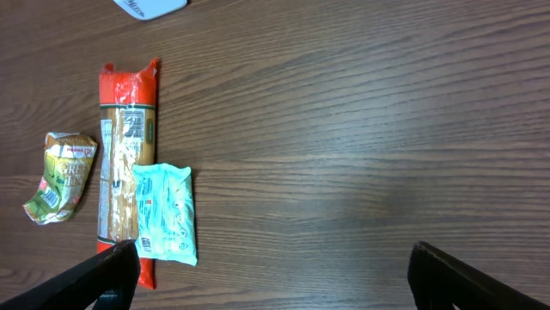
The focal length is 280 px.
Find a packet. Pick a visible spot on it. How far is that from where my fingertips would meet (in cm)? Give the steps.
Where the fingertips would meet: at (271, 256), depth ≈ 9.5 cm
Packet: at (71, 147), depth ≈ 39.1 cm
Ahead = object depth − fingertip depth = 39.1 − 9.5 = 29.6 cm
Right of the fingertips ≈ -28.4 cm
Down from the fingertips ≈ -4.3 cm
Total distance = √(ahead² + right² + down²) = √(29.6² + (-28.4)² + (-4.3)²) = 41.2 cm
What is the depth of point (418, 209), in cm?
29.2
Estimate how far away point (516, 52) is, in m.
0.268
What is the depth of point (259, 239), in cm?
34.6
